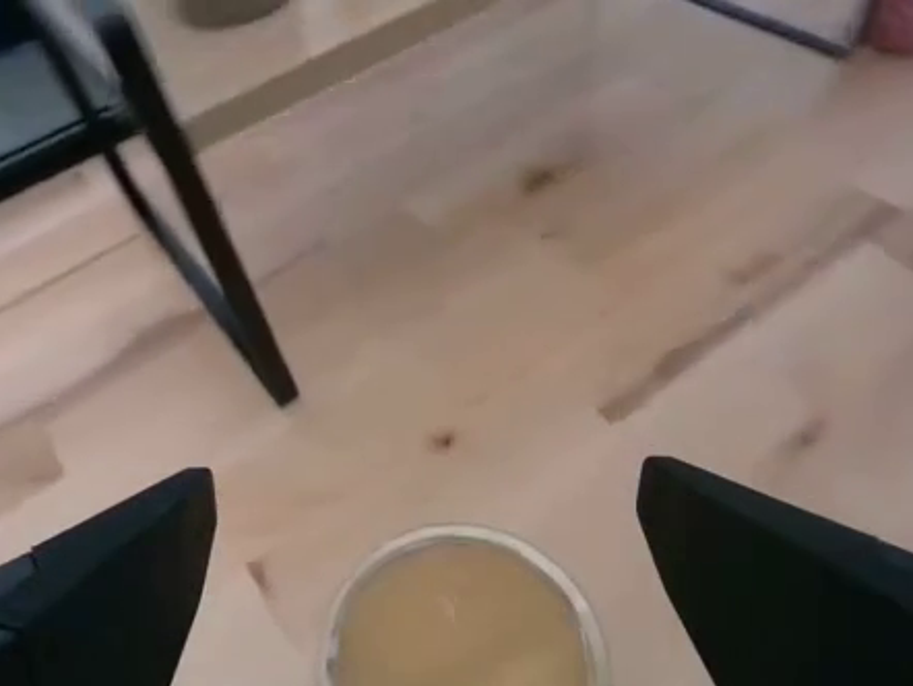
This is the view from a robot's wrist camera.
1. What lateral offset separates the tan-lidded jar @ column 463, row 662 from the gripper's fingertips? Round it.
Right: 0.01 m.
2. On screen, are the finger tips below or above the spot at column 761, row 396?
Below.
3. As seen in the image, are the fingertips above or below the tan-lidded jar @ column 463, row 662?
Above.
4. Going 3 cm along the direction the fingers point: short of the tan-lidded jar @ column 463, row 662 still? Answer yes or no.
No.
